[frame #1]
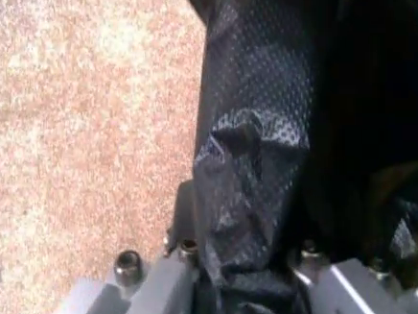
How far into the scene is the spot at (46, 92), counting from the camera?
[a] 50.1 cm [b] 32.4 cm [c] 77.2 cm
[b] 32.4 cm
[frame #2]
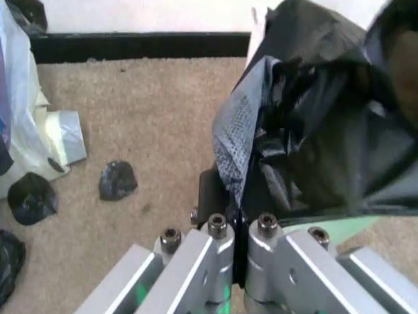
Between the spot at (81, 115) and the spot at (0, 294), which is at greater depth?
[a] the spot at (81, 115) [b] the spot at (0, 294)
[a] the spot at (81, 115)
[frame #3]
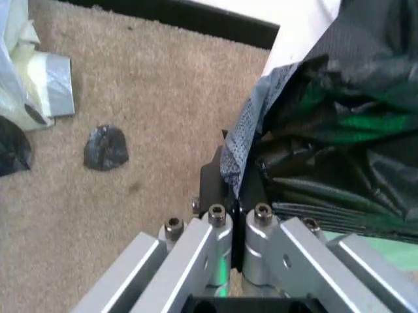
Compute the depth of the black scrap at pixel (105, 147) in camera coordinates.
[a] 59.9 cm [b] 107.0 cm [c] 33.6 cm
[c] 33.6 cm
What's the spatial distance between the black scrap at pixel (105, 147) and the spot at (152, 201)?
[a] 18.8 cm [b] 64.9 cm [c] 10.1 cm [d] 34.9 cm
[c] 10.1 cm
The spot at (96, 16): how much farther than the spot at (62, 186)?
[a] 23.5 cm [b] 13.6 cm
[b] 13.6 cm
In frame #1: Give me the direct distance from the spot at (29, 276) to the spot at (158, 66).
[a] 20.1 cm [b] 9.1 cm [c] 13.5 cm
[a] 20.1 cm
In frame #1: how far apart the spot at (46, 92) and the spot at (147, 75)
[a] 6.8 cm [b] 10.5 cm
[b] 10.5 cm
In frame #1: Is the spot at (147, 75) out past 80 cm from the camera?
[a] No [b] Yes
[a] No
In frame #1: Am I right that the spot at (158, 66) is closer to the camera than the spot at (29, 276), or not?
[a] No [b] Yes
[a] No
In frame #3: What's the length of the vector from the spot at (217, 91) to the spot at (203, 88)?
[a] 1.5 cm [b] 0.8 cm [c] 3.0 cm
[c] 3.0 cm
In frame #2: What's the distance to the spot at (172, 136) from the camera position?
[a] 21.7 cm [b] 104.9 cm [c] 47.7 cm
[c] 47.7 cm
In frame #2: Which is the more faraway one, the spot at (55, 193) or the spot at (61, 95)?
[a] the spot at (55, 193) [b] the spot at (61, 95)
[b] the spot at (61, 95)
